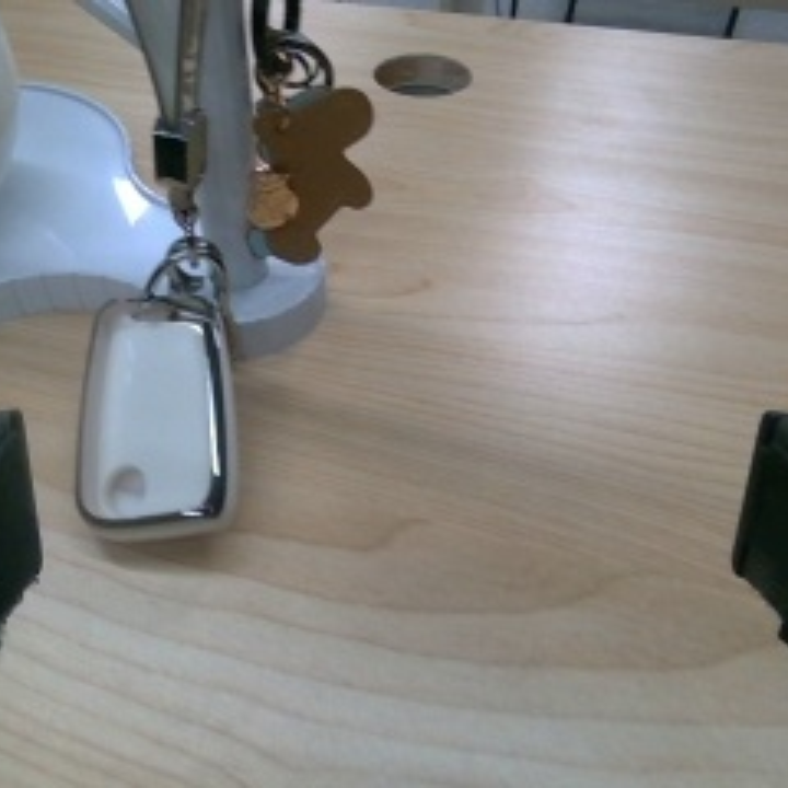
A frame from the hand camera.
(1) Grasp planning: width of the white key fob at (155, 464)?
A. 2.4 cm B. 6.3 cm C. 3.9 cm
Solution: C. 3.9 cm
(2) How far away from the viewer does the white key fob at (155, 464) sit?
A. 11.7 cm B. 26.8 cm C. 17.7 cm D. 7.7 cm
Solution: C. 17.7 cm
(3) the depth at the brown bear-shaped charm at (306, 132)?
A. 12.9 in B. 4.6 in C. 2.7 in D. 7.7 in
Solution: D. 7.7 in
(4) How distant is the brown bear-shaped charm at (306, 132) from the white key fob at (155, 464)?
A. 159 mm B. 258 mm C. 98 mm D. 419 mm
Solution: C. 98 mm
